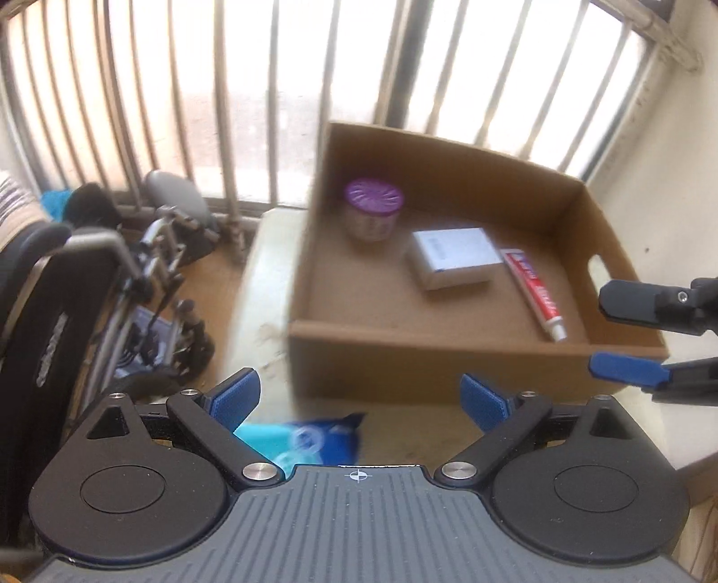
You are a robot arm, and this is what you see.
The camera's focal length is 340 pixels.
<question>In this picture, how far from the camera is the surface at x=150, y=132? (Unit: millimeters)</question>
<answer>I'd estimate 707mm.</answer>
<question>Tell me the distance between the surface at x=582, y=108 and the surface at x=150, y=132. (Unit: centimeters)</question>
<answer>Around 109.9cm.</answer>
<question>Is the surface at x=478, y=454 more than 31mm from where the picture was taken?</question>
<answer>Yep</answer>
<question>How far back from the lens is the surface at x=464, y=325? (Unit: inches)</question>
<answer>Its depth is about 12.6in.</answer>
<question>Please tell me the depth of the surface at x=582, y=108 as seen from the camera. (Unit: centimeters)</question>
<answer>About 55.2cm.</answer>
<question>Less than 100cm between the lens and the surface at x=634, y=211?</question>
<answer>Yep</answer>
